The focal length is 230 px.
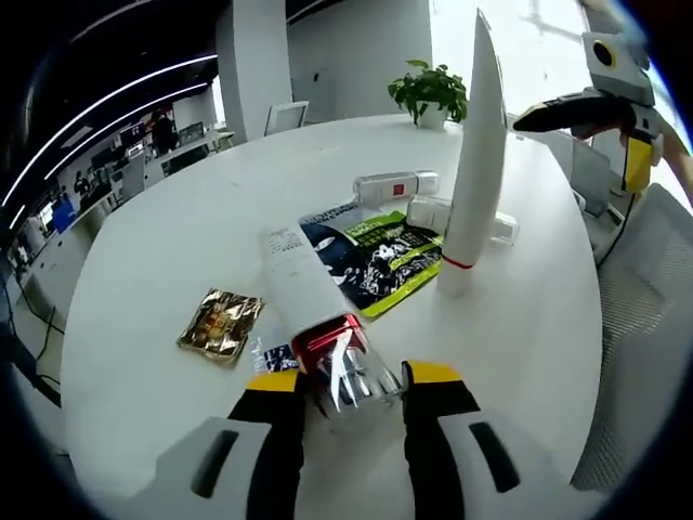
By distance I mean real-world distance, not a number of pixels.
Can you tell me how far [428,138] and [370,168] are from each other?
41.7 cm

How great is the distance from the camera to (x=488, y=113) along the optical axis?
76 millimetres

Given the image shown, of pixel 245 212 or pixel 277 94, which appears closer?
pixel 245 212

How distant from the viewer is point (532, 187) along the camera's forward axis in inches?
13.56

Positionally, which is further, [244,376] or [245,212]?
[245,212]

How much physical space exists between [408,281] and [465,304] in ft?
0.161

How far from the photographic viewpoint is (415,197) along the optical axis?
0.223 meters

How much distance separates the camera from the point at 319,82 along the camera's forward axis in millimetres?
2534

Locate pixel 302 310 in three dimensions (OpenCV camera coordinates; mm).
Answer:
(-26, 27, 115)

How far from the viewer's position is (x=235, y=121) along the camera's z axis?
2.152 meters

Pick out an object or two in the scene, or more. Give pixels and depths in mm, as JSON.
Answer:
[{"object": "round white table", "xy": [161, 226], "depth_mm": 300}, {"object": "potted plant", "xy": [431, 91], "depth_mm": 700}, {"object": "tall white tube", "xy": [474, 172], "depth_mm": 102}, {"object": "gold sachet", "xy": [222, 322], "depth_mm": 153}]

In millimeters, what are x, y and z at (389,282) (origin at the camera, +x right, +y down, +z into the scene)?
(29, 18, 177)

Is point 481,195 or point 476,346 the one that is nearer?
point 481,195

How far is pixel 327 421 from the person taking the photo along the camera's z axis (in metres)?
0.102

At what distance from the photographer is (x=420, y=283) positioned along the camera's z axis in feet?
0.572

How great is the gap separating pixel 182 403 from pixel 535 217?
448 millimetres

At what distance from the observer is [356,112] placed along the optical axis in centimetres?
256.1

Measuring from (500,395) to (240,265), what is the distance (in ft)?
0.785
